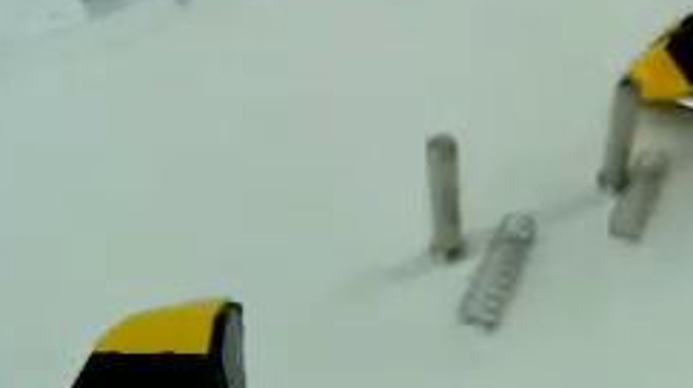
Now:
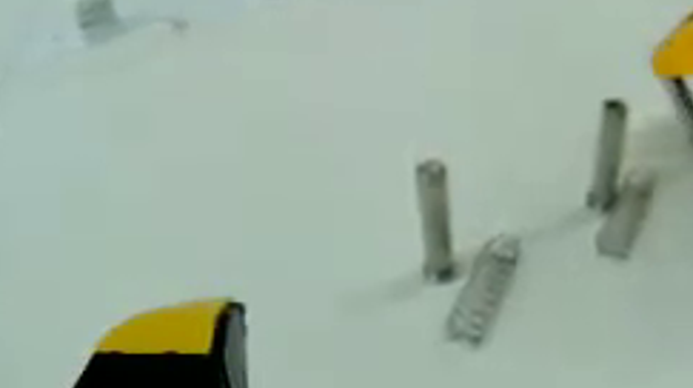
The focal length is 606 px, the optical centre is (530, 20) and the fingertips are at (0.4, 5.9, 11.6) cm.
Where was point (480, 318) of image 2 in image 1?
[494, 302]
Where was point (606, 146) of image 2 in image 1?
[618, 126]
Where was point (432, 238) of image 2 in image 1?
[440, 216]
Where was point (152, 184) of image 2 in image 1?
[152, 163]
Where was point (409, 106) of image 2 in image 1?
[412, 88]
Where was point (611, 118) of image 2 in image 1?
[624, 96]
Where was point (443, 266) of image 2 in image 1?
[452, 246]
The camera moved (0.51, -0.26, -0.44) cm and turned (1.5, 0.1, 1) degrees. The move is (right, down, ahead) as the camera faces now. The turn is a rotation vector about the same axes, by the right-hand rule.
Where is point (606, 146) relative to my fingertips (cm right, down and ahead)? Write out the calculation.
Match in image 1: (618, 126)
Lens distortion: small
With the camera's turn undone = (618, 126) rotated by (-1.5, -0.1, -1) degrees = (619, 141)
Disparity in x = 619 − 606 = 13 px
Pixels from centre = 619 − 530 = 89 px
Depth = (focal length × move right − pixels from centre × move ahead) ÷ disparity = (606 × 0.51 − 89 × (-0.44)) ÷ 13 = (309.06 − (-39.16)) ÷ 13 = 348.22 ÷ 13 = 26.8 cm
Right of the camera = (x − centre x) × depth ÷ focal length = (606 − 530) × 26.8 ÷ 606 = 3.4 cm
Down from the camera = (y − centre y) × depth ÷ focal length = (146 − 20) × 26.8 ÷ 606 = 5.6 cm
Offset = (right, down, depth) − fingertips = (3.4, 5.6, 26.8) − (0.4, 5.9, 11.6) = (3.0, -0.3, 15.2) cm
Is that point where the fingertips would close? no
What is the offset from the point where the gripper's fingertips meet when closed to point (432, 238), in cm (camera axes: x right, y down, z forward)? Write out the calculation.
Match in image 1: (440, 216)
Lens distortion: too large to triangulate
Depth by eye ≈ 22.8 cm
Right of the camera ≈ -3.9 cm
Down from the camera ≈ 8.7 cm
Offset = (right, down, depth) − fingertips = (-3.9, 8.7, 22.8) − (0.4, 5.9, 11.6) = (-4.3, 2.8, 11.2) cm
Is that point where the fingertips would close? no
